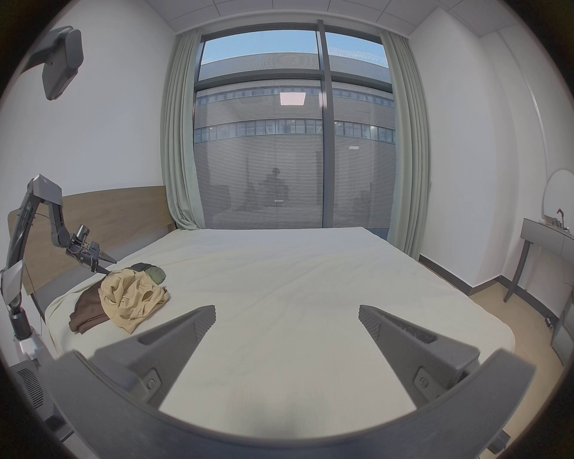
Q1. What's the distance from my viewpoint to pixel (x=223, y=180)?
1. 0.5 m 2. 0.8 m 3. 0.3 m 4. 1.5 m
A1. 4

Q2. From this vantage point, how far off is pixel (x=319, y=152)?
1. 10.1 m 2. 2.8 m 3. 5.3 m 4. 1.4 m
A2. 4

Q3. Which is farther away in this picture, pixel (x=347, y=185) or pixel (x=242, y=236)?
1. pixel (x=347, y=185) 2. pixel (x=242, y=236)
A3. 1

Q4. Given 2 m, is pixel (x=373, y=231) nearer the camera than that?
1. No 2. Yes
A4. 2

